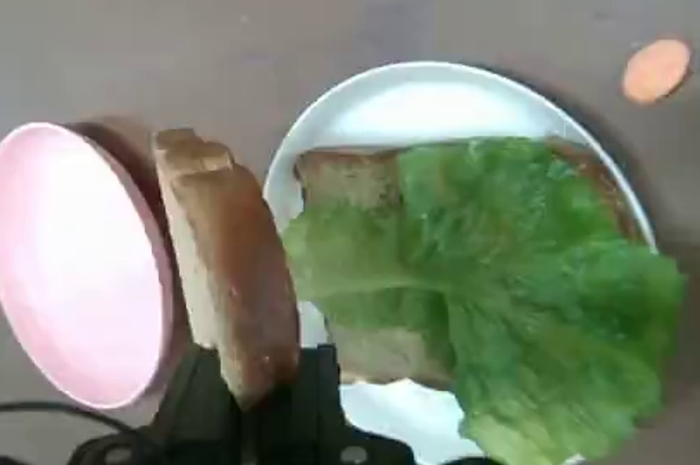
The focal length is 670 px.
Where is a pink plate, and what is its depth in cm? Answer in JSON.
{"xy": [76, 254], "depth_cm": 47.5}
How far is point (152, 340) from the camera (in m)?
0.430
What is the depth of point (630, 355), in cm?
23.0
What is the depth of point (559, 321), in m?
0.238
